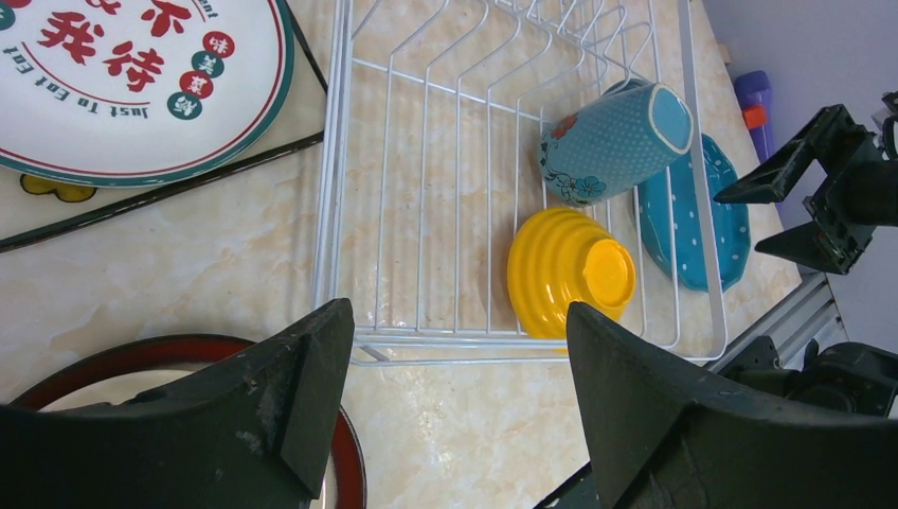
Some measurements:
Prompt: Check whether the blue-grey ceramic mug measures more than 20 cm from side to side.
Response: no

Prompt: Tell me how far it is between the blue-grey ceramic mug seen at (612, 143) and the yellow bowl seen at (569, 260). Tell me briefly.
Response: ~9.3 cm

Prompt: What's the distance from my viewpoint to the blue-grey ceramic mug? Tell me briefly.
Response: It's 34.3 cm away.

